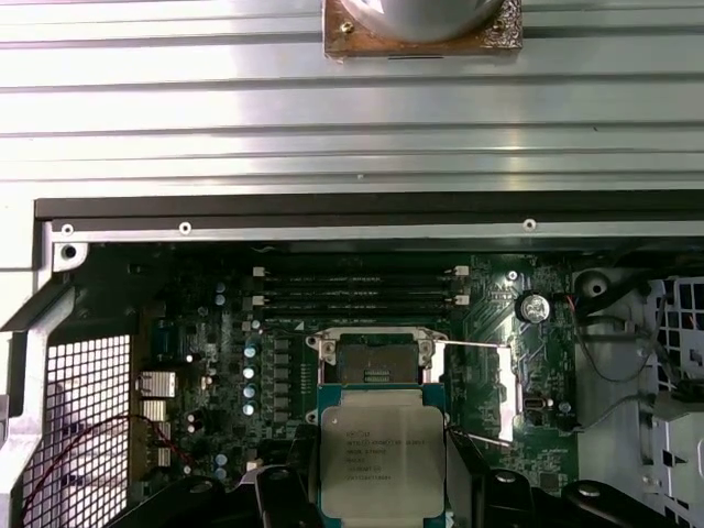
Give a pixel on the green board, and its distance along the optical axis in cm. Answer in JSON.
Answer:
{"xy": [219, 330], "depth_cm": 32.3}

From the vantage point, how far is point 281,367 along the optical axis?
313mm

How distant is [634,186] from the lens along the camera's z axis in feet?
1.08

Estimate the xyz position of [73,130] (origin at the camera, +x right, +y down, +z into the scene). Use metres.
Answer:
(-0.230, -0.116, 0.357)

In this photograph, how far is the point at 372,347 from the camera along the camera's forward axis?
314mm

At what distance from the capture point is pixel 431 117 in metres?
0.34

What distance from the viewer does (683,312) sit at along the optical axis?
289 millimetres

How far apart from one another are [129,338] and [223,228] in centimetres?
16.0

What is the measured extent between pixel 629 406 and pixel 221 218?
12.68 inches

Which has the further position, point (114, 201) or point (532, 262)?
point (532, 262)

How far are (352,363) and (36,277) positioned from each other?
0.20 metres

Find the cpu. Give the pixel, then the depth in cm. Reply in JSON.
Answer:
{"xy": [382, 462], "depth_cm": 14.8}

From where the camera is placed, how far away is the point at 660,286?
1.020ft

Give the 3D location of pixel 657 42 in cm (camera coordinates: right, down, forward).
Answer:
(23.7, -17.6, 33.3)

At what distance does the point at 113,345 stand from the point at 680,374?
0.37 m

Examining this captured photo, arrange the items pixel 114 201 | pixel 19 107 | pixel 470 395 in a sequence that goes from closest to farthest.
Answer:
pixel 114 201
pixel 470 395
pixel 19 107

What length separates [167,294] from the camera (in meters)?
0.32

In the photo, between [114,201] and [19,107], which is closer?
[114,201]

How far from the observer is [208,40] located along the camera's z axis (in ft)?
1.16
